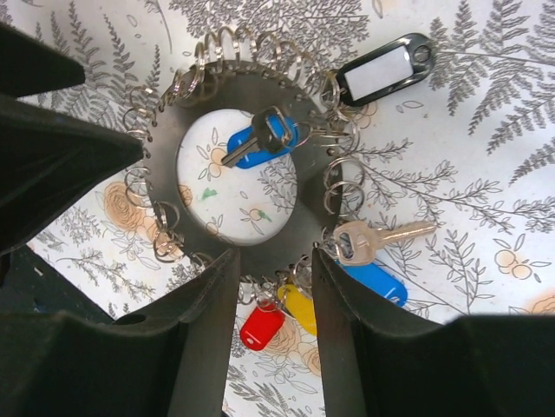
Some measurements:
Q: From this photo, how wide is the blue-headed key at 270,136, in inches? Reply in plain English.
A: The real width of the blue-headed key at 270,136 is roughly 0.9 in.
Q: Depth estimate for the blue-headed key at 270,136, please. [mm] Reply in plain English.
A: Looking through the camera, the blue-headed key at 270,136 is about 192 mm away.
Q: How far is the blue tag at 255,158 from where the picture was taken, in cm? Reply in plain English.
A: From where the picture was taken, the blue tag at 255,158 is about 20.4 cm away.
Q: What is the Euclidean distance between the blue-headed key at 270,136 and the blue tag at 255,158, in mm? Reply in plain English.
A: The 3D distance between the blue-headed key at 270,136 and the blue tag at 255,158 comes to 19 mm.
